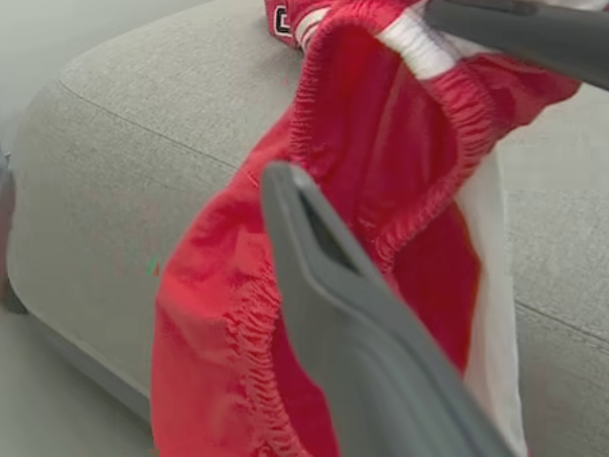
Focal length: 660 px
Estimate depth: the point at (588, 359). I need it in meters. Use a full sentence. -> Seen from the camera, the point at (588, 359) lies at a depth of 0.370 meters.
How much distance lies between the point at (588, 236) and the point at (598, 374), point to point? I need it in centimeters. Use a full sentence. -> As the crow flies, the point at (588, 236) to the point at (598, 374) is 7.7 centimeters.
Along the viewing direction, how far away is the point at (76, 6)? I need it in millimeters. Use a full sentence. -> The point at (76, 6) sits 825 millimeters from the camera.
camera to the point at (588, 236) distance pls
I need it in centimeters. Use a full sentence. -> The point at (588, 236) has a depth from the camera of 40.5 centimeters.
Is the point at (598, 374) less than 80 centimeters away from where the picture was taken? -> yes
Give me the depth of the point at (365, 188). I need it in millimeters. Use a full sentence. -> In camera coordinates, the point at (365, 188) has a depth of 227 millimeters.
